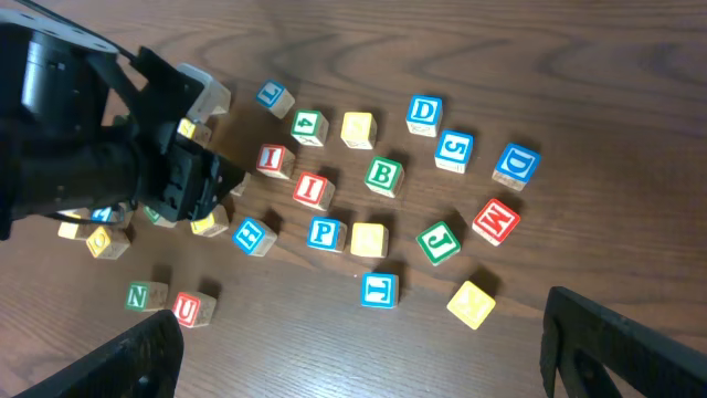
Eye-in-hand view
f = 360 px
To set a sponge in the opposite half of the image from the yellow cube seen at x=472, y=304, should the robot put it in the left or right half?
left
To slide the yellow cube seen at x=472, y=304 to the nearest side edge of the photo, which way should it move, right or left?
right
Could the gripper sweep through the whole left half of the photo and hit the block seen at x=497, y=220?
no
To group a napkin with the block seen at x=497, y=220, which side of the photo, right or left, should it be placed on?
right
